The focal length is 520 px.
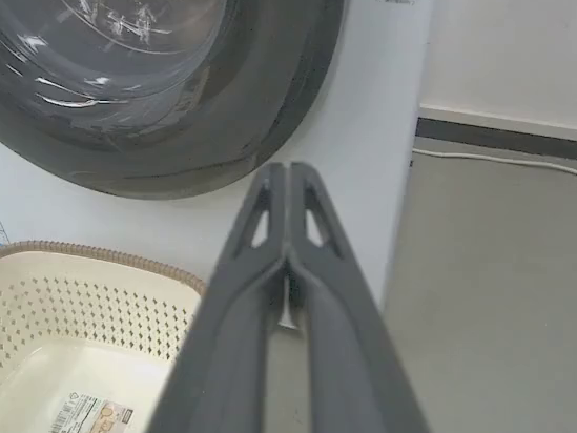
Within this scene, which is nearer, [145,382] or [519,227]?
[145,382]

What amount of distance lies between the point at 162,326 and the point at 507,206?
1.980 feet

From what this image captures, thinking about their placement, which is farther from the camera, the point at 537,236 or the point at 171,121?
the point at 537,236

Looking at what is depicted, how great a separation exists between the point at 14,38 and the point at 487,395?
665mm

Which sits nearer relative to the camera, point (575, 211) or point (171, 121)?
point (171, 121)

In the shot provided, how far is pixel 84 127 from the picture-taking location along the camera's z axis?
0.48m

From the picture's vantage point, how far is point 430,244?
0.82 m

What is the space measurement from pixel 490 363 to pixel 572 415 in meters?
0.10

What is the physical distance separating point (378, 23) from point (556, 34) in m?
0.62

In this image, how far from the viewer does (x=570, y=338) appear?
2.276ft

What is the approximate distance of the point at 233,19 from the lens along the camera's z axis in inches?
14.59

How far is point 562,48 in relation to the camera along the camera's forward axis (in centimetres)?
85.4

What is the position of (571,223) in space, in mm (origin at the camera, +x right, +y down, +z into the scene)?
(462, 10, 856)

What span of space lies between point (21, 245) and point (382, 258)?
0.41 metres

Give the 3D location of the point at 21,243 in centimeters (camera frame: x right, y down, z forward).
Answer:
(-30.8, 3.1, 59.0)

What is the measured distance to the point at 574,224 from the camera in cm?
85.6

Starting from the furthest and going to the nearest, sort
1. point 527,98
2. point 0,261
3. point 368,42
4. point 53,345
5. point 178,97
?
point 527,98, point 53,345, point 0,261, point 178,97, point 368,42

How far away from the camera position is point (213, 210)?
22.30 inches

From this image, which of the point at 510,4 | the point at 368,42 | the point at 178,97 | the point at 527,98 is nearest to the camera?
the point at 368,42

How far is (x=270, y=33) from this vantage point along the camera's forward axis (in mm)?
358

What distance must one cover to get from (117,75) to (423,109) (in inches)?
25.83

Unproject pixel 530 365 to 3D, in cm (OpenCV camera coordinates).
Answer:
(29.8, 18.2, 66.6)

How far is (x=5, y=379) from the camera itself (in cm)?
62.6
